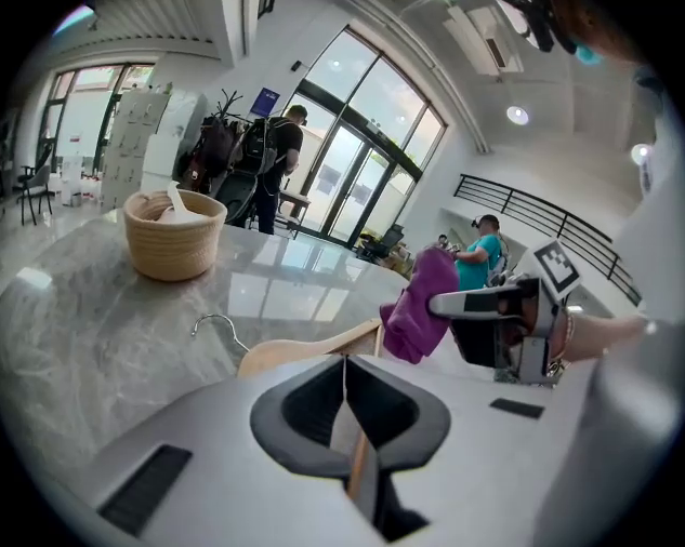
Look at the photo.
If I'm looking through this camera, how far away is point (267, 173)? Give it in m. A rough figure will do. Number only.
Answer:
1.1
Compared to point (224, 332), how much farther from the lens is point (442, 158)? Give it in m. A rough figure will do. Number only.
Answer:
3.3
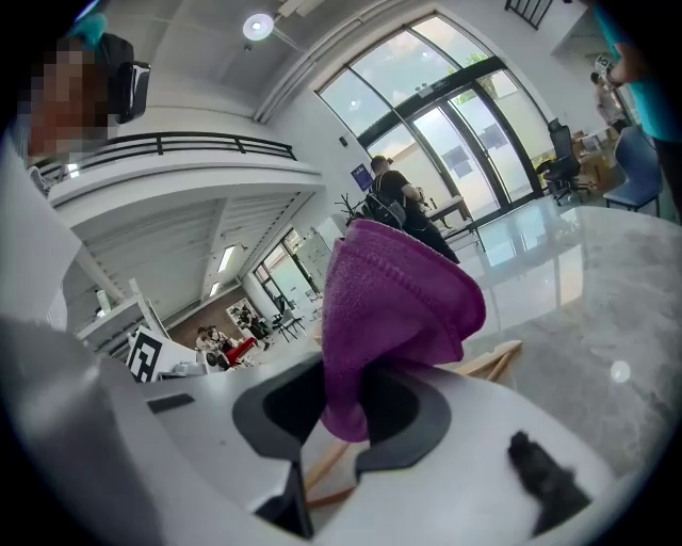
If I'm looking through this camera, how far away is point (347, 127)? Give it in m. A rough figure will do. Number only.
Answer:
2.7
